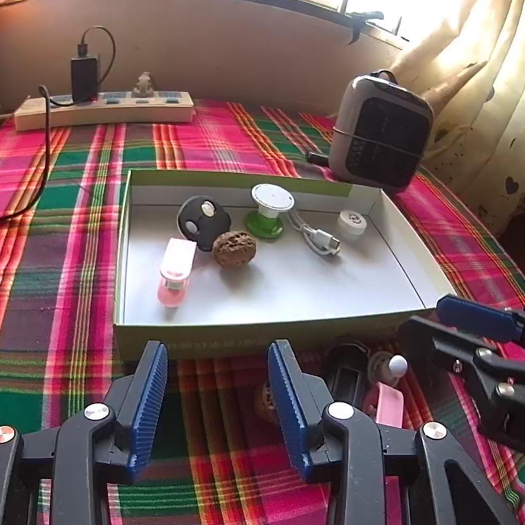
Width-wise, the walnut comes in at 29 mm.
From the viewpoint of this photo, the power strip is 379 mm away.
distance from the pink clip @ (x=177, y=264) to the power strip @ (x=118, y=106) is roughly 304 mm
